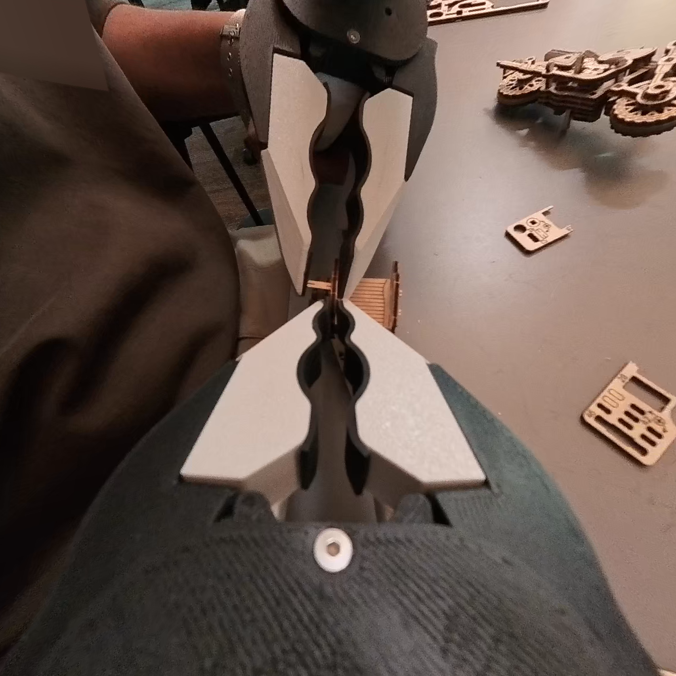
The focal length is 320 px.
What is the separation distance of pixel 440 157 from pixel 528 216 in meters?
0.083

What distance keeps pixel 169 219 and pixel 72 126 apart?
0.073 metres

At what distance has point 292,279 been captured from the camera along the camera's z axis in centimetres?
14.9

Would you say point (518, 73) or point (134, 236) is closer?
point (134, 236)

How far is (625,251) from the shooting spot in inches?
6.96

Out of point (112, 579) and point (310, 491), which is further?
point (310, 491)

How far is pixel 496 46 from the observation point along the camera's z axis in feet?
0.908

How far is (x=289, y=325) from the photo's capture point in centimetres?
11.1

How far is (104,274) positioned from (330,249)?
139 mm

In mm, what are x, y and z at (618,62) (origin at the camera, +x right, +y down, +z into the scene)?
(165, -162, 185)

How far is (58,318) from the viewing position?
0.542 feet

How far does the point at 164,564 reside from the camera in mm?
49

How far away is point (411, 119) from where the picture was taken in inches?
5.99

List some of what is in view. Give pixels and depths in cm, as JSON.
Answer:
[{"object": "wooden motorcycle model", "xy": [605, 84], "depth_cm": 19.2}]

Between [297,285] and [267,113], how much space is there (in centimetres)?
7.4

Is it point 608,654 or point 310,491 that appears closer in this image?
point 608,654

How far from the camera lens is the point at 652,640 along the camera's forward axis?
4.53 inches

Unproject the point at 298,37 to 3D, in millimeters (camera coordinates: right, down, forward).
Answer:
(-17, -132, 136)
